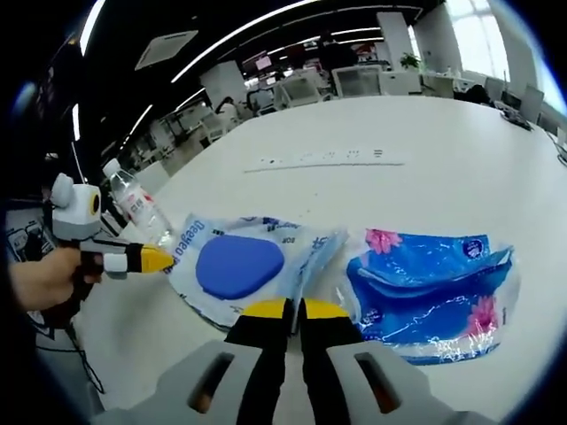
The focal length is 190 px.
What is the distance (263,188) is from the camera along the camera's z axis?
29.3 cm

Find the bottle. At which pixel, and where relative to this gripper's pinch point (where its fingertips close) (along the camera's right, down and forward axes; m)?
(136, 208), offset (-0.260, -0.067, 0.096)

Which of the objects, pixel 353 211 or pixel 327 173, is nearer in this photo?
pixel 353 211

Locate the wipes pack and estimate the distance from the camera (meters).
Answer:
(239, 266), 0.172 meters

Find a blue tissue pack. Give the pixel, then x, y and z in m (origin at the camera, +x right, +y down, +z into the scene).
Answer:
(430,297), at (0.088, 0.052, 0.087)

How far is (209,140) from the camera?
317.1 cm

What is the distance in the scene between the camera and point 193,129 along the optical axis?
420.8 cm

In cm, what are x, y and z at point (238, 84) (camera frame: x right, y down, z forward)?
(-149.4, -370.0, 415.1)

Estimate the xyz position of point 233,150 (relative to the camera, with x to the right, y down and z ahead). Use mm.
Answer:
(-180, -204, 533)

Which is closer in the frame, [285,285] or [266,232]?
[285,285]

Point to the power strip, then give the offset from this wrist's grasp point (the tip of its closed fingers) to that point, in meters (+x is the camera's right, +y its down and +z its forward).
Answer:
(327, 158), offset (0.048, -0.150, 0.170)

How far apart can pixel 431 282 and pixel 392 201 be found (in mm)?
118

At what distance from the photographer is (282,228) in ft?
0.644

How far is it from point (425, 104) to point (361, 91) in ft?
3.976

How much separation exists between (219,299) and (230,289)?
0.055ft

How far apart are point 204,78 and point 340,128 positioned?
557.0 cm

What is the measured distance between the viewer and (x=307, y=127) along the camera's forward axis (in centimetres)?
46.8

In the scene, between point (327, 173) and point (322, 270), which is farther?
point (327, 173)

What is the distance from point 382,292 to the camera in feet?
0.319

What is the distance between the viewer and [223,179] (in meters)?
0.383

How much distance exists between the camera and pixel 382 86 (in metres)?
1.233
